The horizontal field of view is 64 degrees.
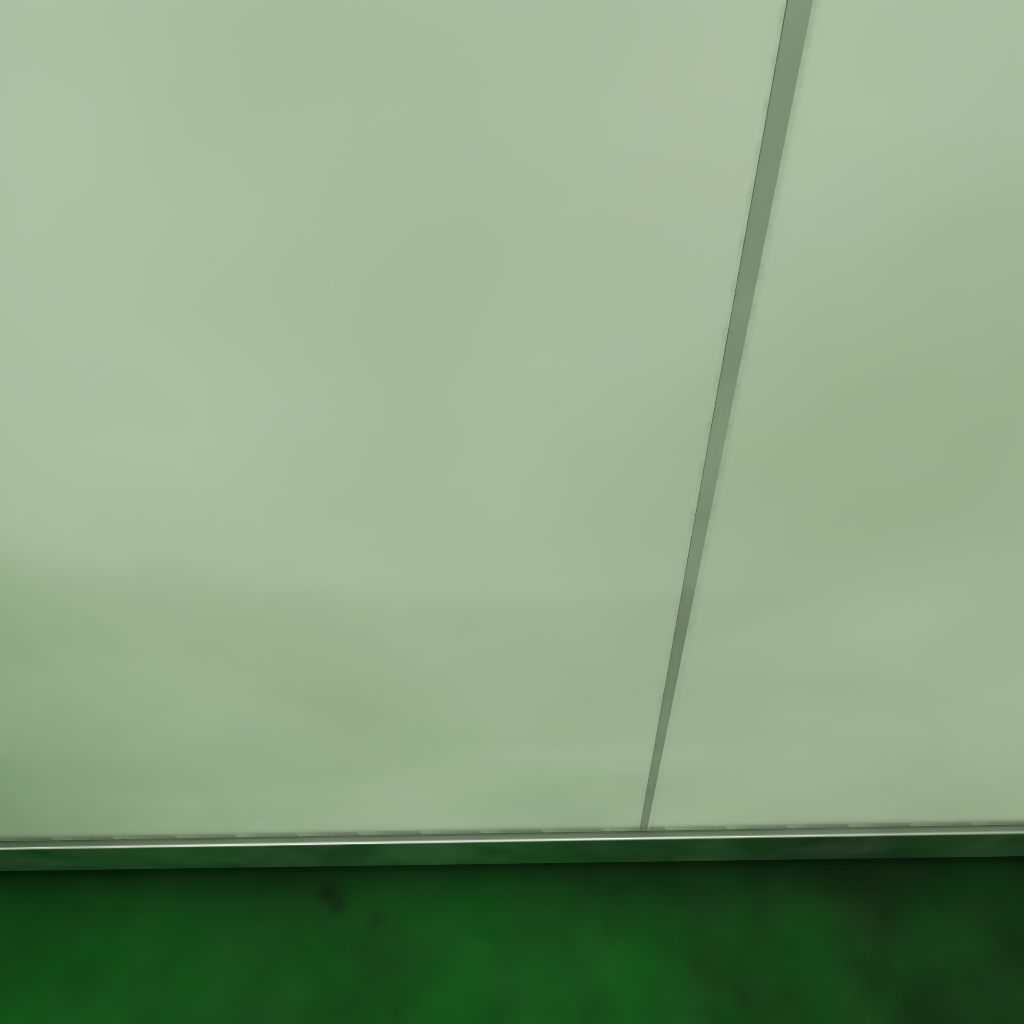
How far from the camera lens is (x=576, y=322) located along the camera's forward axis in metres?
0.274

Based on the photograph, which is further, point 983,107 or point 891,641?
point 891,641

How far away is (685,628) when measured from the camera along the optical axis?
16.59 inches

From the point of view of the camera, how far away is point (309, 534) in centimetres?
36.4

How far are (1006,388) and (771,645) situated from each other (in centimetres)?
18.6

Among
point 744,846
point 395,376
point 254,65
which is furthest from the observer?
point 744,846

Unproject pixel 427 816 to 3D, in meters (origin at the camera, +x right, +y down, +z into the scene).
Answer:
(-0.066, 0.238, 0.638)

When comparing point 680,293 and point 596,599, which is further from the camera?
point 596,599

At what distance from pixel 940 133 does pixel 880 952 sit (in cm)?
64.3

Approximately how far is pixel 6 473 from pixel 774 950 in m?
0.639

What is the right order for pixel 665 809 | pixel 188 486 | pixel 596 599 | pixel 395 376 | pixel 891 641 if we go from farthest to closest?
pixel 665 809, pixel 891 641, pixel 596 599, pixel 188 486, pixel 395 376

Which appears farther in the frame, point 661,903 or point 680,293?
point 661,903

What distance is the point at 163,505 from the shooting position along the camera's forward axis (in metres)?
0.349

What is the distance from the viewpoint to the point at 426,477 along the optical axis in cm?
33.4

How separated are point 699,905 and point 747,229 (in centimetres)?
60.1

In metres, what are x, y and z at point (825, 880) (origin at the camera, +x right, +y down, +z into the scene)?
(0.262, 0.308, 0.683)

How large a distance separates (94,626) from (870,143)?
1.332ft

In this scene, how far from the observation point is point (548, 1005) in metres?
0.637

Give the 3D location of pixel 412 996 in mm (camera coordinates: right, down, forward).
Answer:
(-79, 383, 647)

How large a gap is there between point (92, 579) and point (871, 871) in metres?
0.641

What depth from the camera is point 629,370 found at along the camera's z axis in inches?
11.43

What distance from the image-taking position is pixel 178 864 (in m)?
0.709

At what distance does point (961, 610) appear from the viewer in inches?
16.11
